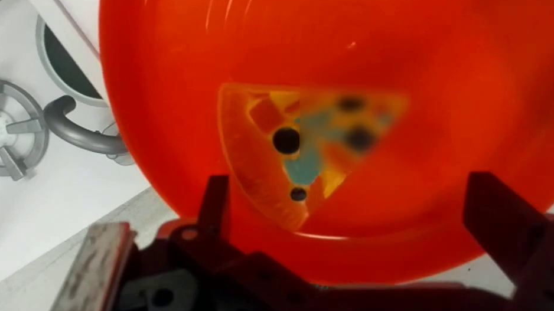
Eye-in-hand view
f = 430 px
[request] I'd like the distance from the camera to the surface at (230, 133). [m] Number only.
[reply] 0.168
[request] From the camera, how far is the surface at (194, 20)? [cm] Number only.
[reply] 16.5
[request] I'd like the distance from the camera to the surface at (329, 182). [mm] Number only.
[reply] 173
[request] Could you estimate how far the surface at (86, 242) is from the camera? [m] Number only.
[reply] 0.109
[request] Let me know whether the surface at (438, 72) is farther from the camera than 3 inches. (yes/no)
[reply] Yes.
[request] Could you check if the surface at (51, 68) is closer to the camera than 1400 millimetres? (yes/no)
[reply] Yes.
